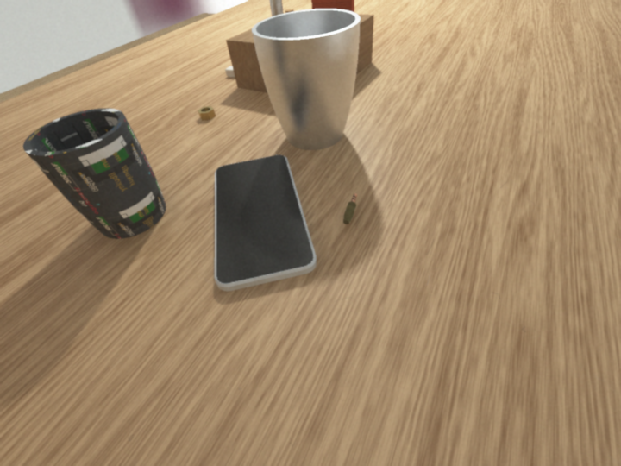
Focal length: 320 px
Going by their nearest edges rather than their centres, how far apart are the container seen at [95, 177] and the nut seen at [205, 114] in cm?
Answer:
15 cm
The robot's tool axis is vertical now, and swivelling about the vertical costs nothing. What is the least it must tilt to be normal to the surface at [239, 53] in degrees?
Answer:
90 degrees
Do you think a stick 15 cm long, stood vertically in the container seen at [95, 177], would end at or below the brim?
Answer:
No
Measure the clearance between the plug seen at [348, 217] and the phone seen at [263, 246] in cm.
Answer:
3 cm
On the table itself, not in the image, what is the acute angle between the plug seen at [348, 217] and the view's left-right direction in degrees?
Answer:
73 degrees
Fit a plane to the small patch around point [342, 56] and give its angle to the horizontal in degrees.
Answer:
87 degrees
